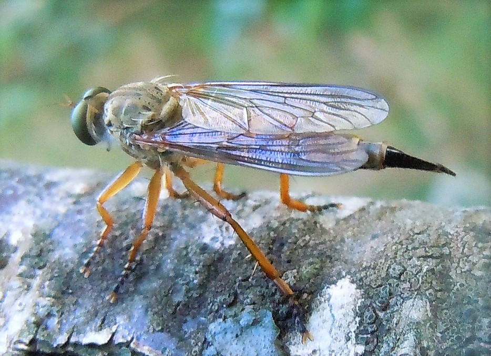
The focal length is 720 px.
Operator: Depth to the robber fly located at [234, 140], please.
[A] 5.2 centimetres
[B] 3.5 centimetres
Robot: B
